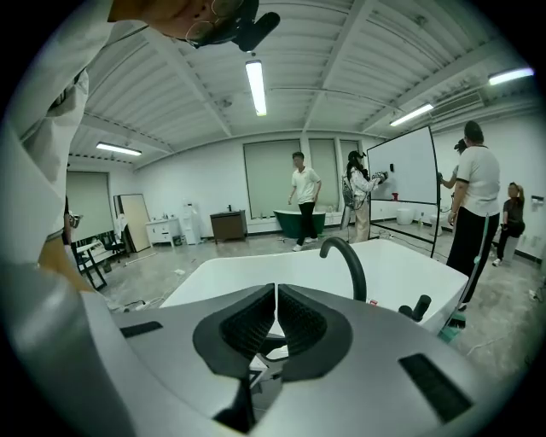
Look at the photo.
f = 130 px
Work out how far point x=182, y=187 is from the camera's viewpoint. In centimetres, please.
402.0 centimetres

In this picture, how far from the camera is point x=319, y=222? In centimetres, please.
333.5 centimetres

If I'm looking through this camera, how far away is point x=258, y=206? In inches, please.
164.6 inches

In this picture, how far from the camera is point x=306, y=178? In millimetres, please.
2346 millimetres

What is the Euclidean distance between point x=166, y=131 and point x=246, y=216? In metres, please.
3.691 metres

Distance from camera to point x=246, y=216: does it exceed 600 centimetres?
no

